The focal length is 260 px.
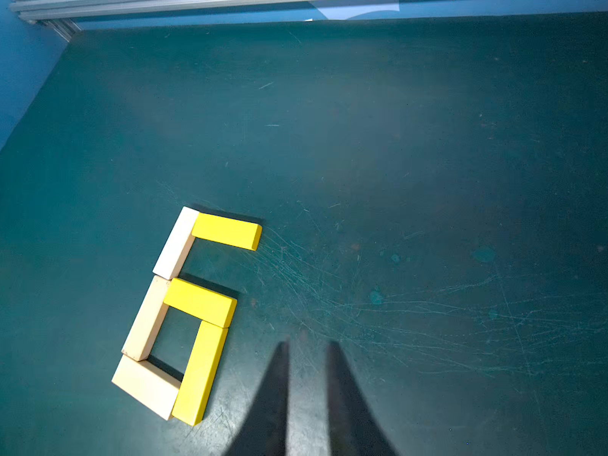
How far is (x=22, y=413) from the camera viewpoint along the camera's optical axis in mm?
343

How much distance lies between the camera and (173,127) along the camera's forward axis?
17.02 inches

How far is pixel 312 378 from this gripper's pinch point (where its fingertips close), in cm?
20.0

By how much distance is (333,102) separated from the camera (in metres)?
0.365

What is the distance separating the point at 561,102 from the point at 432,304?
26.2cm

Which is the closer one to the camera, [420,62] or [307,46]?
[420,62]

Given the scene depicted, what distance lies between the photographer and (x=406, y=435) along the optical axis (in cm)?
23.8

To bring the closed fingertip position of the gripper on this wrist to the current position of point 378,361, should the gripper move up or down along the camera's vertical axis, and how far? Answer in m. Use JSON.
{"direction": "down", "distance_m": 0.076}

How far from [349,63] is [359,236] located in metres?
0.251

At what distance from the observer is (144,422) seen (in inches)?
11.89

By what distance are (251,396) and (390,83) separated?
40.4 centimetres

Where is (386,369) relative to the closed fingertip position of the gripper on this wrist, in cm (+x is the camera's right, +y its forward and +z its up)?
(8.1, 15.9, -8.1)

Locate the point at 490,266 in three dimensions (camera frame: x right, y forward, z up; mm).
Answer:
(187, 259, -36)

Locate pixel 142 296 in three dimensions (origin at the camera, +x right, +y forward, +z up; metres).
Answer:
(-0.222, 0.351, -0.087)

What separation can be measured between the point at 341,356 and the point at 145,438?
0.798 ft

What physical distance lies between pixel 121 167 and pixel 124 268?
176mm

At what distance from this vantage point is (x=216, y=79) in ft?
1.441

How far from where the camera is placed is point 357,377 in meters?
0.261

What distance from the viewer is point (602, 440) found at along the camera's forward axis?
0.208 meters

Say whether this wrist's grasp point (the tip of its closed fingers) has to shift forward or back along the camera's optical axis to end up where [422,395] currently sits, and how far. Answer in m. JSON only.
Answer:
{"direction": "forward", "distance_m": 0.147}

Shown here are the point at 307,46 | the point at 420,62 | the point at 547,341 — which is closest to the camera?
the point at 547,341

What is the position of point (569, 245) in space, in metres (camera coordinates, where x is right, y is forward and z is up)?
(0.255, 0.249, -0.016)

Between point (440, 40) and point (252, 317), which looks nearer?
point (252, 317)

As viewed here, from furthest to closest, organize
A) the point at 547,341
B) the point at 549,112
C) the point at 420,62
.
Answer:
the point at 420,62, the point at 549,112, the point at 547,341

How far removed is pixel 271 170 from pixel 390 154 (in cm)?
16.0

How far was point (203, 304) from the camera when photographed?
1.016 feet
